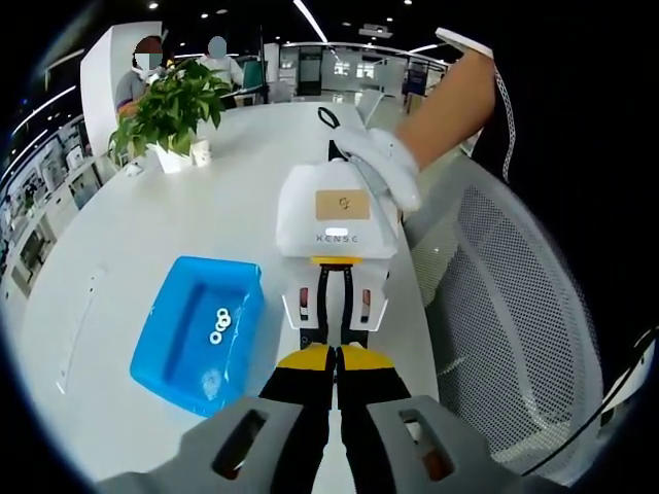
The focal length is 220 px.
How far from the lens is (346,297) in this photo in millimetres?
167

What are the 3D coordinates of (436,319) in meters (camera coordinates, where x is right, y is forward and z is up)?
(0.146, 0.273, -0.102)

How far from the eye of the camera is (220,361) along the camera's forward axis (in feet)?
0.62

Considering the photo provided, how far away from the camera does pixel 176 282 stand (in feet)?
0.71

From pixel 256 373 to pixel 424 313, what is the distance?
21.0cm

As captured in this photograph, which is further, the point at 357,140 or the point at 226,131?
the point at 226,131

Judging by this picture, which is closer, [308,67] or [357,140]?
[357,140]

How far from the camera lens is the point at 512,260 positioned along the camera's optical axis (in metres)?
0.19

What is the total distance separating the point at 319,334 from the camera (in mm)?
164

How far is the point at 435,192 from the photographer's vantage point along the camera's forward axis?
32.2 cm

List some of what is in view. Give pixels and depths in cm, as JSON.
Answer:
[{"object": "washers", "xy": [218, 327], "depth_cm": 21.6}, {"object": "container", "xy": [170, 360], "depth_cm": 17.6}]

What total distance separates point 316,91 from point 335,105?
182.66 inches

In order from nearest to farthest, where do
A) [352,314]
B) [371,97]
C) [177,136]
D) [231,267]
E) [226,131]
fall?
[352,314], [231,267], [177,136], [226,131], [371,97]

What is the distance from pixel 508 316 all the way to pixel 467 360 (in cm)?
7.0

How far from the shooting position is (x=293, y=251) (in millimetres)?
108

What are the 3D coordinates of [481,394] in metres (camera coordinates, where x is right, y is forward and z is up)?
(0.158, 0.151, -0.157)

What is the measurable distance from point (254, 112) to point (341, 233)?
1407 mm

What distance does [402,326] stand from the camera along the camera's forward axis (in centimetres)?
23.7
